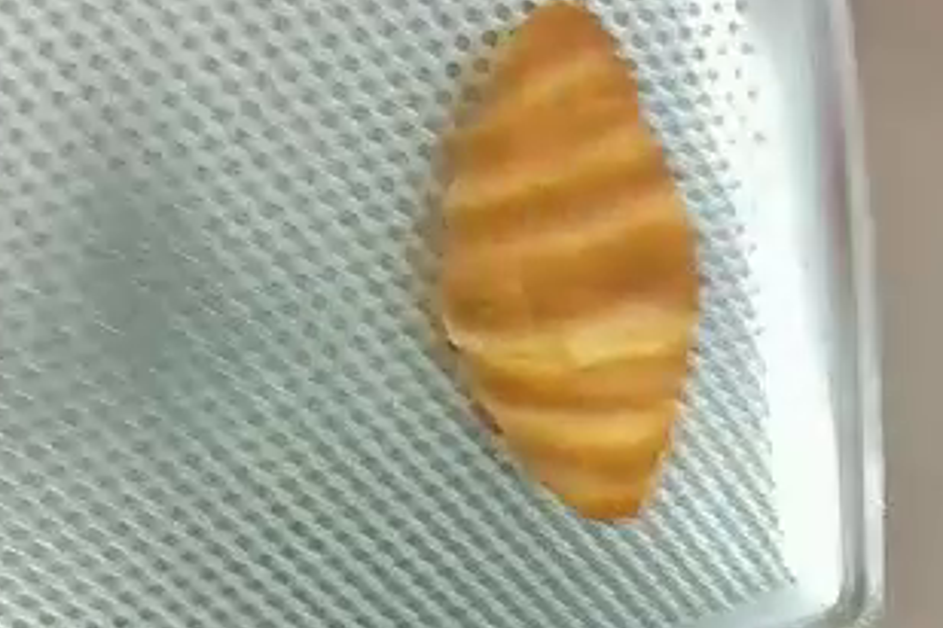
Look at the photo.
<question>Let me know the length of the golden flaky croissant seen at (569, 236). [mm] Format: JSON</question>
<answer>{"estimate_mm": 137}</answer>
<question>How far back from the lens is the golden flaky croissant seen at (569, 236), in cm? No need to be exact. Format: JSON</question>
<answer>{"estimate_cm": 27}</answer>
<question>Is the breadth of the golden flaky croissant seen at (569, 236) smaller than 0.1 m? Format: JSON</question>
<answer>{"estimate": true}</answer>
